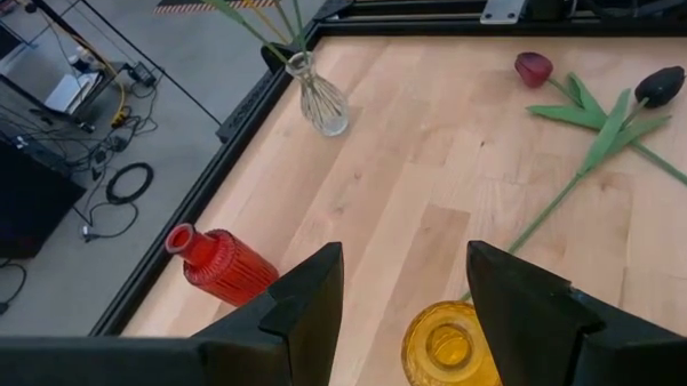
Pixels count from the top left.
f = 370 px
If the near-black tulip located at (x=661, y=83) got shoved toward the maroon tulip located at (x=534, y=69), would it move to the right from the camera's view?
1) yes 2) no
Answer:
2
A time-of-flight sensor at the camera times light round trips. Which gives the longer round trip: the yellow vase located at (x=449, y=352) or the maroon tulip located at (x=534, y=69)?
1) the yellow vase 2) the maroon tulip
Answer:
2
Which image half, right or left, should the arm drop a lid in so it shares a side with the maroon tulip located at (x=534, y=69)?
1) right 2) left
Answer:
1
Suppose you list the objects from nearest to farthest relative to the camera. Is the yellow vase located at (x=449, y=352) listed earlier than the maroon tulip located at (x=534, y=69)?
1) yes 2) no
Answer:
1
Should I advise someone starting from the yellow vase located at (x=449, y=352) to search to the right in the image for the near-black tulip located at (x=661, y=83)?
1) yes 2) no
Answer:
1
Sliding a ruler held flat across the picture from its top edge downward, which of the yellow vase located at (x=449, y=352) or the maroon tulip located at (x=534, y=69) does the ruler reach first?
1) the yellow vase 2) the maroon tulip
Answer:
2
